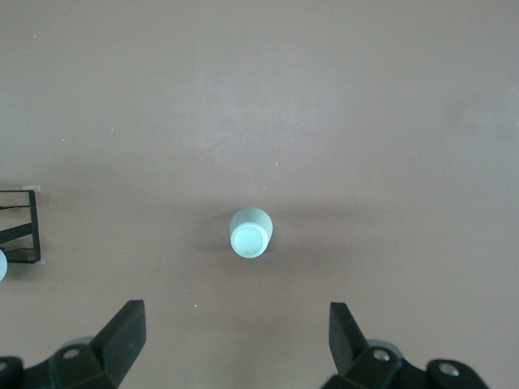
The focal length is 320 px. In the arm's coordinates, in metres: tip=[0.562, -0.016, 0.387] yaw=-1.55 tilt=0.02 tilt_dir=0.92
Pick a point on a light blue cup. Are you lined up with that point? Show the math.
Light blue cup: at (251, 223)
Spot straight below the gripper: (256, 206)
Offset right in the picture ≈ -0.005 m
Offset up in the picture ≈ -0.013 m
Picture right, in the arm's axes = (cos(yaw), sin(yaw)) = (cos(-1.55), sin(-1.55)) = (0.021, -1.000)
Picture up, in the arm's axes = (-sin(yaw), cos(yaw)) = (1.000, 0.021)
Move = offset right · picture right + offset up · picture up = -0.005 · (0.021, -1.000) + (-0.013) · (1.000, 0.021) = (-0.013, 0.005) m
Goal = tip + move = (0.562, -0.016) + (-0.013, 0.005) = (0.549, -0.011) m
Distance to move = √((-0.013)² + 0.005²) = 0.014 m
Lined up (within 0.02 m)? 0.014 < 0.02, so yes
